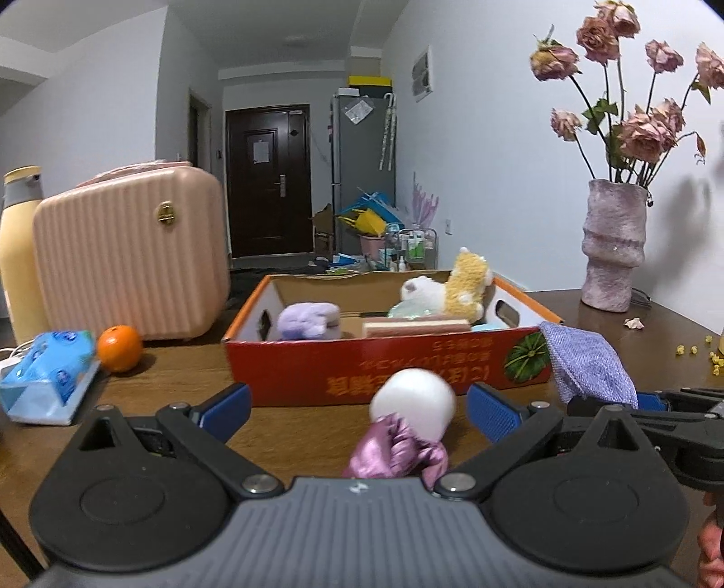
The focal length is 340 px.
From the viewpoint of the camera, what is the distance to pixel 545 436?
75 millimetres

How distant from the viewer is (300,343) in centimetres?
27.5

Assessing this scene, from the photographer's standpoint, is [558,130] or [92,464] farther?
[558,130]

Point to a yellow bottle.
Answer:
[18, 253]

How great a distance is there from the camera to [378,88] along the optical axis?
2638 millimetres

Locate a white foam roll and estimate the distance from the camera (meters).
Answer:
[414,400], 0.227 meters

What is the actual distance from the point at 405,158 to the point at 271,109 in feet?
8.442

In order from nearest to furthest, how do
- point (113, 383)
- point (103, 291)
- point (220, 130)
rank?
point (113, 383)
point (103, 291)
point (220, 130)

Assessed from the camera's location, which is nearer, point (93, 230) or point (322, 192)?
point (93, 230)

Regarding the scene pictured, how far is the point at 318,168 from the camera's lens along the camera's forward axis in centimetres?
434.9

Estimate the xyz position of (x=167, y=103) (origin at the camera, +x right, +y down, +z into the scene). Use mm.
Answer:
(-1618, -1666, 2140)

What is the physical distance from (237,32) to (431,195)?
2707 mm

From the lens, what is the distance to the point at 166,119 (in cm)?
217.3

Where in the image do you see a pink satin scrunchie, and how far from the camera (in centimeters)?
(394, 455), 19.2 centimeters

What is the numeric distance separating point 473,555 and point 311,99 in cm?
486.8

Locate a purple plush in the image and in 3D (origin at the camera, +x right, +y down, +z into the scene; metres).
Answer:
(308, 319), at (-0.054, 0.018, 0.347)

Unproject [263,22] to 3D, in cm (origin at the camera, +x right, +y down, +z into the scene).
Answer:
(-94.6, -271.9, 235.0)

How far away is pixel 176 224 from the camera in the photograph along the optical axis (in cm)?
36.0

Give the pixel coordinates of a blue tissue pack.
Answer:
[45, 378]

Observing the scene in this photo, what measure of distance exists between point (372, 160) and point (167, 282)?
8.965ft

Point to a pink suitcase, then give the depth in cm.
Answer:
(131,253), 35.8 cm

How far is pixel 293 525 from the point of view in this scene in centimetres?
4.8

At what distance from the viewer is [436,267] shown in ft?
6.802
